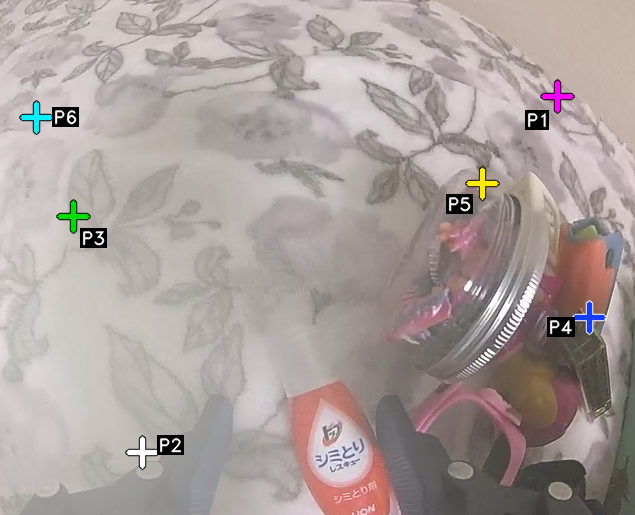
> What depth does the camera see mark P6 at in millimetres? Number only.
157
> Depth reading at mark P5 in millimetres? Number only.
106
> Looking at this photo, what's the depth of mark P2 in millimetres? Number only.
104
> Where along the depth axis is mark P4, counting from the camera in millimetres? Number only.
125
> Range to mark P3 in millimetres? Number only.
135
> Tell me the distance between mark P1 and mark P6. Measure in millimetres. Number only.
421
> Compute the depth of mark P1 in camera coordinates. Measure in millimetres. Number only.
261
